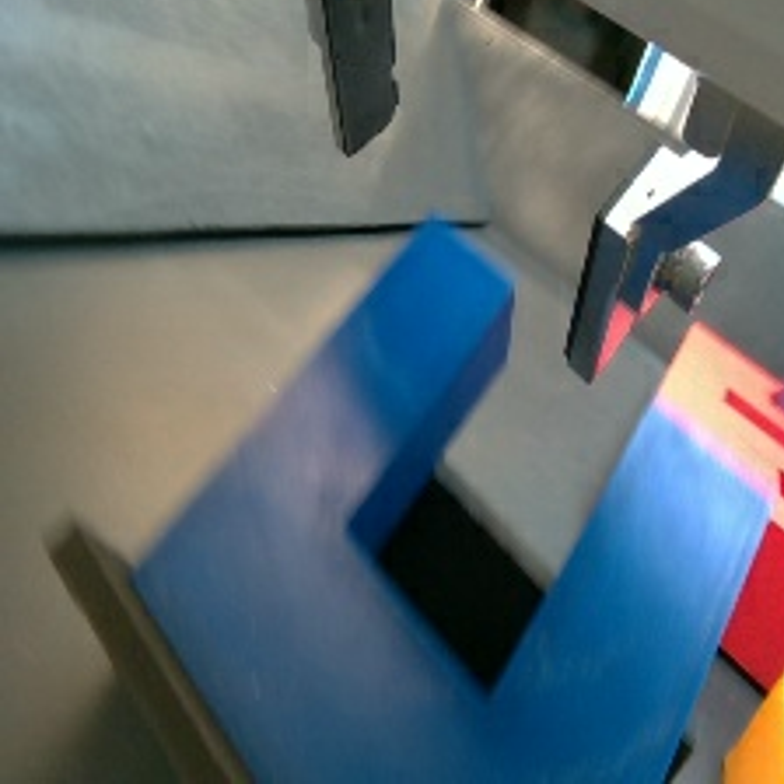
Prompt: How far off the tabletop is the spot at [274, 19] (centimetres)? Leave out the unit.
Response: 8.1

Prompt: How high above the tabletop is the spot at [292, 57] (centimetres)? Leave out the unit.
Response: 6.8

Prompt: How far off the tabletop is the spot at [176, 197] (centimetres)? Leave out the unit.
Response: 1.5

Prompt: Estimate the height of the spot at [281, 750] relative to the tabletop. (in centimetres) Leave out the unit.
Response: 3.5

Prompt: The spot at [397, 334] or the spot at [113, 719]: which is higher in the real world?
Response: spot at [397, 334]

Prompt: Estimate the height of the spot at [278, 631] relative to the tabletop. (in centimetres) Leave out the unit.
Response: 4.1

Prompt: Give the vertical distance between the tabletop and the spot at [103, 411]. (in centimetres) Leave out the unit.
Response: 0.0

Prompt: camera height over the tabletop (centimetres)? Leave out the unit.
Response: 13.1

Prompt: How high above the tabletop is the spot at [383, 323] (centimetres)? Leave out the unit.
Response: 7.4

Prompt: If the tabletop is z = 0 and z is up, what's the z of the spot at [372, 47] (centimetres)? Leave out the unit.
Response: 11.7

